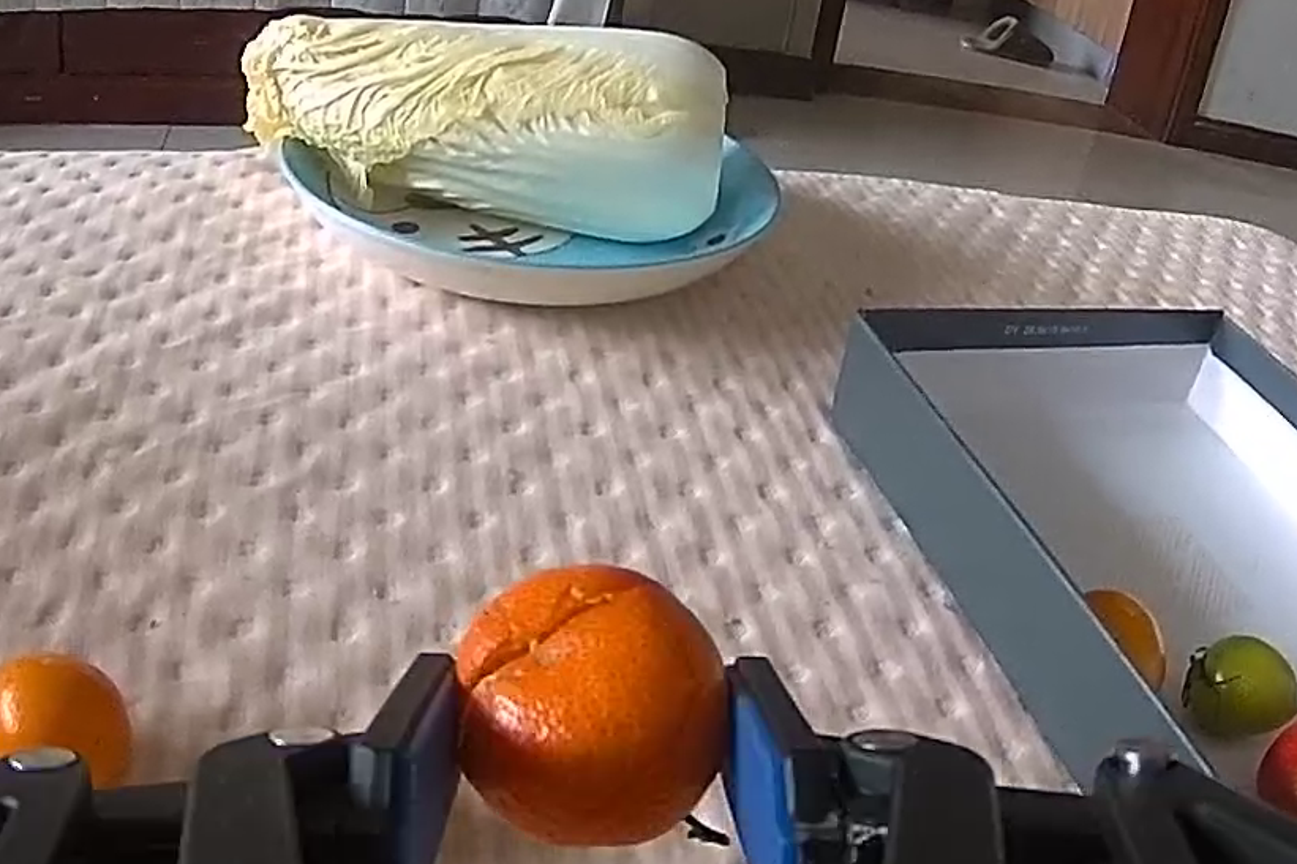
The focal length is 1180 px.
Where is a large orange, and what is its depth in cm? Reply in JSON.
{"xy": [593, 733], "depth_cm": 13.0}
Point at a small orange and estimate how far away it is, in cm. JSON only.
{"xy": [40, 698], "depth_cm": 21.7}
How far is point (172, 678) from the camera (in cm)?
26.2
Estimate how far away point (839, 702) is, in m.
0.284
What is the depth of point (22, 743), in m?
0.212
